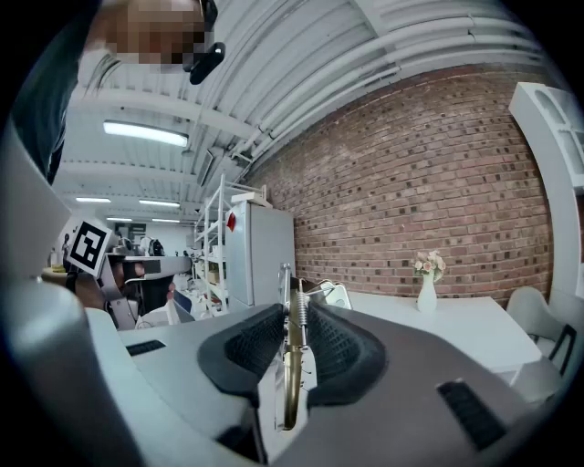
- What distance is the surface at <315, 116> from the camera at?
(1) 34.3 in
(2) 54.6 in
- 2
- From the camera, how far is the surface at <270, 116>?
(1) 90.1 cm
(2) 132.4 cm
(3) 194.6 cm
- 2
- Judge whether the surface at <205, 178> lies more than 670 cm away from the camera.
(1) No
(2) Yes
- 1
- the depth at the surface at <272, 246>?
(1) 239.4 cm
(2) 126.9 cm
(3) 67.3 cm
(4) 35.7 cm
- 2
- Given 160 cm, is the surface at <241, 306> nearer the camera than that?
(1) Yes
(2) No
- 1
